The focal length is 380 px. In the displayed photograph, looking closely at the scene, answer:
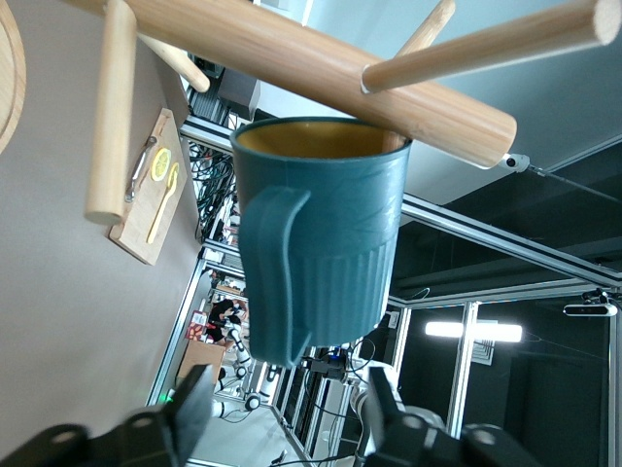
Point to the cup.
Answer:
(322, 233)

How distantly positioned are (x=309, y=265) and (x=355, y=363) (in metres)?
1.07

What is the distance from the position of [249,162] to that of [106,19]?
0.217 feet

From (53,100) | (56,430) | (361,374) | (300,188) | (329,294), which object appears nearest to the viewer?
(56,430)

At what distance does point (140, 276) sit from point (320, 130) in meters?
0.81

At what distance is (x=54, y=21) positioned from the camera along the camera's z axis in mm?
303

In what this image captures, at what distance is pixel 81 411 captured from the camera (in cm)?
73.4

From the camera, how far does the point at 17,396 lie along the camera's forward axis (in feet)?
1.47

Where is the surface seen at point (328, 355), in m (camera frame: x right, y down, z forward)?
(0.044, 0.368, 1.176)

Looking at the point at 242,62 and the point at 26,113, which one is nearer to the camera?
the point at 242,62

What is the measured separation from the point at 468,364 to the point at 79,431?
1.45 m

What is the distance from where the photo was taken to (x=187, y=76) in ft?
0.68

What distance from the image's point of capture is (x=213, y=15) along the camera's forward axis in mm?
135

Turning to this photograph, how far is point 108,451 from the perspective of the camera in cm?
10.4

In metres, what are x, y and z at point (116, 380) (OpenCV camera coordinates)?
(-0.517, 0.374, 0.976)

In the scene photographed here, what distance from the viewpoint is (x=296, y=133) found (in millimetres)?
189

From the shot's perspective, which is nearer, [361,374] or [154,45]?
[154,45]

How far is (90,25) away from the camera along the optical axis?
13.85 inches
